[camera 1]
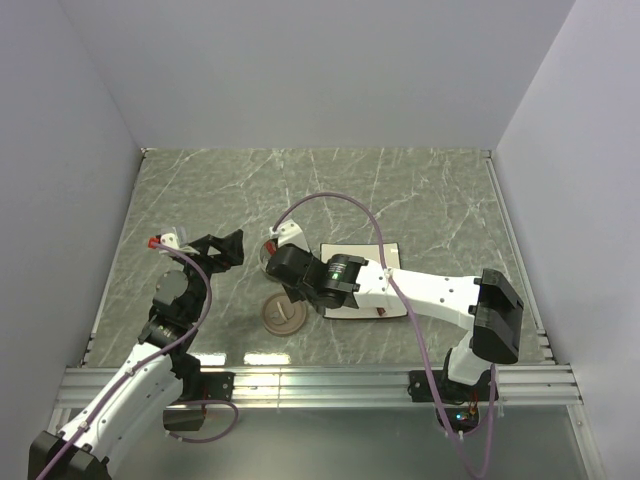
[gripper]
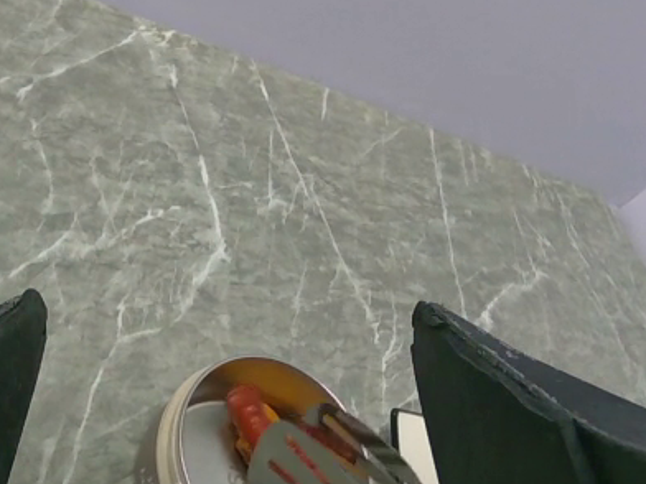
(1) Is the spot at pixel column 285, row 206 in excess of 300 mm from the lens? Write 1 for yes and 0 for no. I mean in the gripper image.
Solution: 1
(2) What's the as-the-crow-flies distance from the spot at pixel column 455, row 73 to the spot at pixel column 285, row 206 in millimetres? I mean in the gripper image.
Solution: 307 mm
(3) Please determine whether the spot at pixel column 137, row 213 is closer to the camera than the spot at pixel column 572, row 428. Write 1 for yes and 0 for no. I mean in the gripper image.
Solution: 0
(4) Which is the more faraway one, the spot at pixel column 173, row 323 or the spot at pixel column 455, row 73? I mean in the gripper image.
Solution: The spot at pixel column 455, row 73
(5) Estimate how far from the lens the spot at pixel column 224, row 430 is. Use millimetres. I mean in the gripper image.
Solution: 358 mm
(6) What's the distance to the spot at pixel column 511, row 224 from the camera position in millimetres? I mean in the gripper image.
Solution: 735 mm
